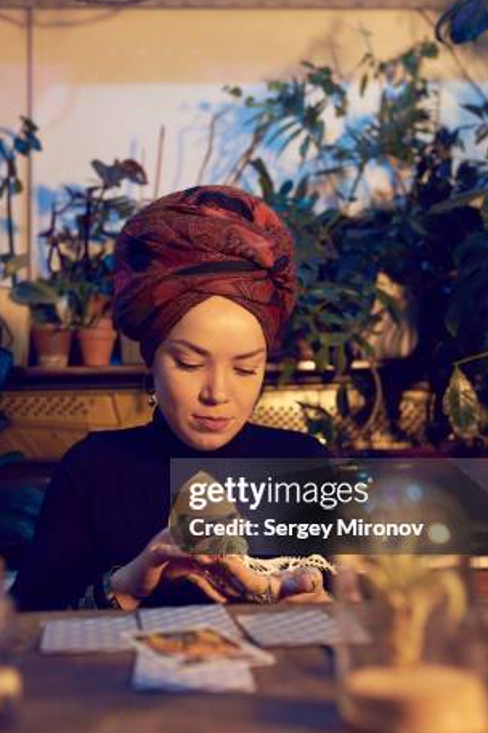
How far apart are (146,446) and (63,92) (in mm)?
2107

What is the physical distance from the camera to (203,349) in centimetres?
170

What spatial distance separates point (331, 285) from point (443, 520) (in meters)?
0.73

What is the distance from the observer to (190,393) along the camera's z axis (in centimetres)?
175

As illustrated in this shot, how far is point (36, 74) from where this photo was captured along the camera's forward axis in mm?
3745

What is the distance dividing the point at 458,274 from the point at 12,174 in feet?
4.61

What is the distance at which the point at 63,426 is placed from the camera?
3.21 m

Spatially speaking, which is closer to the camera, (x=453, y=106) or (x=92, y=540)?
(x=92, y=540)

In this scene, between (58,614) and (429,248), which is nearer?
(58,614)

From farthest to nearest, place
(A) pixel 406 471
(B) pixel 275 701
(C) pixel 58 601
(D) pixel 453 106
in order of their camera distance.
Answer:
1. (D) pixel 453 106
2. (A) pixel 406 471
3. (C) pixel 58 601
4. (B) pixel 275 701

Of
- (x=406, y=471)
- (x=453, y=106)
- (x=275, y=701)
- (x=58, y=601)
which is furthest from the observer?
(x=453, y=106)

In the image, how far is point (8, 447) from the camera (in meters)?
3.21

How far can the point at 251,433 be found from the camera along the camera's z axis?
204 cm

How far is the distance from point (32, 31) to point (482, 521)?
215cm

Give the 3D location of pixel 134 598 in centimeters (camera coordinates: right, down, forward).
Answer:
(-15, 32, 157)

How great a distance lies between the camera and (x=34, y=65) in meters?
3.75

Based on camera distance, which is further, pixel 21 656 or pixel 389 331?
pixel 389 331

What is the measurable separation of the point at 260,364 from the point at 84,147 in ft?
7.24

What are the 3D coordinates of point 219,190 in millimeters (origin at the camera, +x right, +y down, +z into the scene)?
(-41, -286, 1829)

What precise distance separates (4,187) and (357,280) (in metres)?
1.14

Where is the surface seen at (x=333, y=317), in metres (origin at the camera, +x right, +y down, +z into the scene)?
(0.25, -0.14, 3.12)

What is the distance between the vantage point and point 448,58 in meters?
3.87

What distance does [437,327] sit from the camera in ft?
11.1
